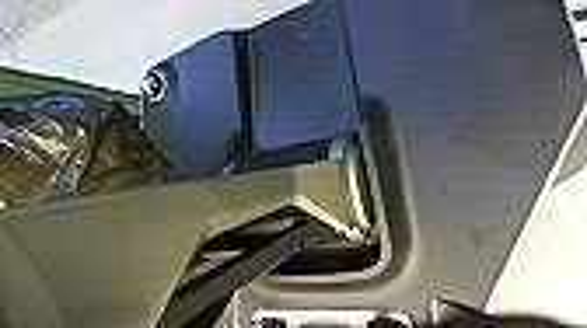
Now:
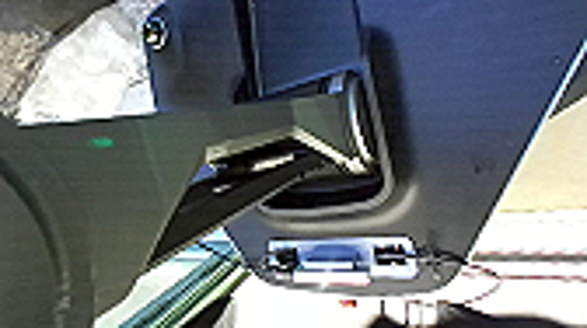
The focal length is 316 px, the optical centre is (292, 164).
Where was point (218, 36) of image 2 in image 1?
[218, 94]
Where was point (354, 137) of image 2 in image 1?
[354, 207]
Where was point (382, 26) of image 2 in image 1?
[380, 96]
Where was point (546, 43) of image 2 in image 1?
[537, 126]
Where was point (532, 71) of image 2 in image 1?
[525, 151]
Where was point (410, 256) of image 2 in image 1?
out of view
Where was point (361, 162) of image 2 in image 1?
[361, 232]
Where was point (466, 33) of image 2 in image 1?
[460, 110]
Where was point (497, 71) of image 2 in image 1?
[492, 149]
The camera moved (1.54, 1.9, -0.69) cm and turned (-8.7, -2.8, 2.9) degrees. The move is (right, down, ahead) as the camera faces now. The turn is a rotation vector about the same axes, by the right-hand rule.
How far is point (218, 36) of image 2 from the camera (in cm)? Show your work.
Match in image 1: (218, 94)
Lens distortion: small
With the camera's turn undone = (218, 94) rotated by (8.7, 2.8, -2.9) degrees = (226, 46)
Shift in y = 46 - 36 = 10 px
Pixels from centre = 46 - 164 = -118 px
Depth = (focal length · move down - pixels from centre · move ahead) / shift = (316 · 1.9 - (-118) · (-0.69)) / 10 = (600.4 - 81.42) / 10 = 518.98 / 10 = 51.9 cm
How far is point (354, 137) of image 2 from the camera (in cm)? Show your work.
Match in image 1: (354, 207)
Lens distortion: small
With the camera's turn undone = (354, 207) rotated by (8.7, 2.8, -2.9) degrees = (371, 155)
Shift in y = 155 - 137 = 18 px
Pixels from centre = 155 - 164 = -9 px
Depth = (focal length · move down - pixels from centre · move ahead) / shift = (316 · 1.9 - (-9) · (-0.69)) / 18 = (600.4 - 6.21) / 18 = 594.19 / 18 = 33.0 cm
